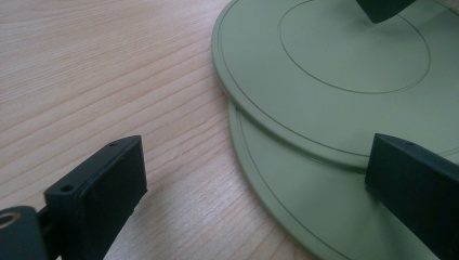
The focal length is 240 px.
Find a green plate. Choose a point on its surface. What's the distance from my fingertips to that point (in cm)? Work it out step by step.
Where the fingertips would meet: at (249, 145), depth ≈ 11.4 cm
Green plate: at (314, 197), depth ≈ 8.5 cm
Forward = object depth - fingertip depth = 8.5 - 11.4 = -2.9 cm
Right of the fingertips ≈ 2.1 cm
Down from the fingertips ≈ 1.7 cm
Total distance = √(forward² + right² + down²) = √((-2.9)² + 2.1² + 1.7²) = 4.0 cm
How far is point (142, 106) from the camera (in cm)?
13.0
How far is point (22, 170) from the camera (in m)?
0.111
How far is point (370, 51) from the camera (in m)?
0.125
